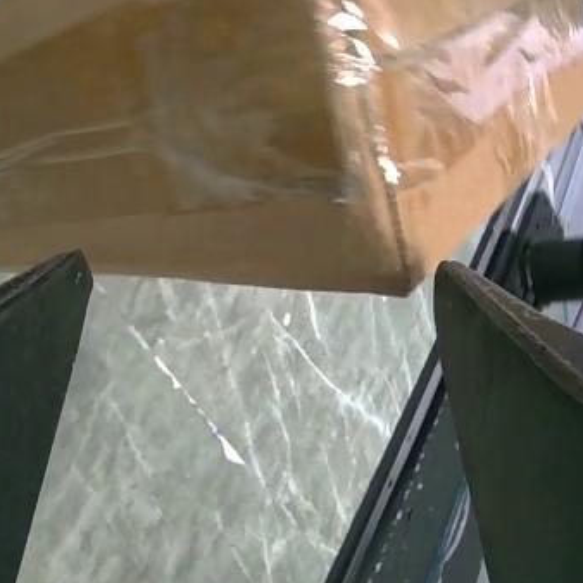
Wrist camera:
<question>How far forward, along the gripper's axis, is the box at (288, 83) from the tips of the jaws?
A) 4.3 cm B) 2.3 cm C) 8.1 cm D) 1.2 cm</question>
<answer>B) 2.3 cm</answer>
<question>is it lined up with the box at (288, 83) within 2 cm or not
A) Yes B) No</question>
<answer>B) No</answer>
